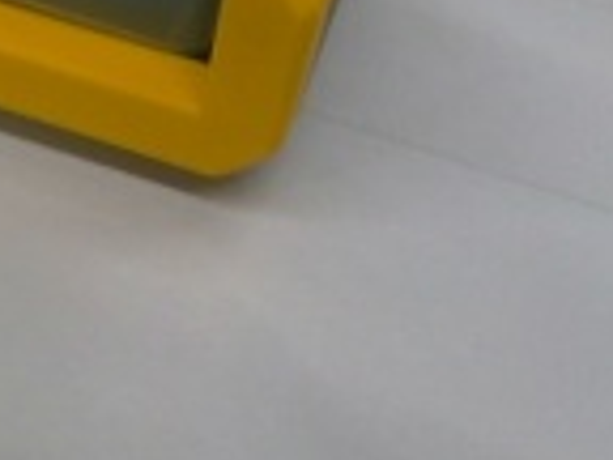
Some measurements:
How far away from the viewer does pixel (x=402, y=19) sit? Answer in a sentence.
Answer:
Relative to the camera, pixel (x=402, y=19) sits at a depth of 269 millimeters.
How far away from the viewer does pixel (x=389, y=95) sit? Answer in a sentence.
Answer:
Relative to the camera, pixel (x=389, y=95) sits at a depth of 239 millimeters.
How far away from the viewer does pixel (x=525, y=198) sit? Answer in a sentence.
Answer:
Relative to the camera, pixel (x=525, y=198) sits at a depth of 222 millimeters.
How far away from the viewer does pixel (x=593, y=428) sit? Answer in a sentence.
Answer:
Relative to the camera, pixel (x=593, y=428) sits at a depth of 179 millimeters.
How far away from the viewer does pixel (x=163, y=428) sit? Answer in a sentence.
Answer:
Relative to the camera, pixel (x=163, y=428) sits at a depth of 154 millimeters.
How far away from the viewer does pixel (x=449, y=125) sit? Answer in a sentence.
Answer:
Relative to the camera, pixel (x=449, y=125) sits at a depth of 236 millimeters.
